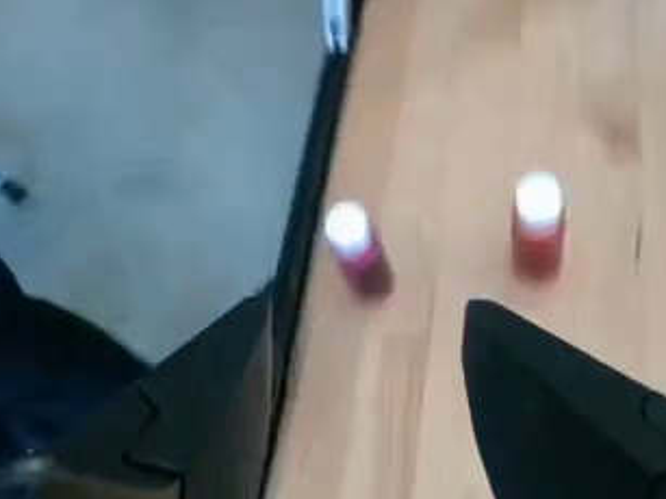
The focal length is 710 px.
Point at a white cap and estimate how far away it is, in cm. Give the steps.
Position in the image: (536, 192)
Edge pixels: (539, 172), (539, 228)
Span in the image = 228 − 172 = 56 px
True span ≈ 3.4 cm
Depth = focal length × true span / span in the image = 710 × 3.4 / 56 = 43.1 cm
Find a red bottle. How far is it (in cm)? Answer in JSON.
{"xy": [352, 239], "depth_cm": 44.3}
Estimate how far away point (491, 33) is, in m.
0.611
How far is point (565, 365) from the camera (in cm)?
8.0
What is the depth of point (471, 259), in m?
0.519
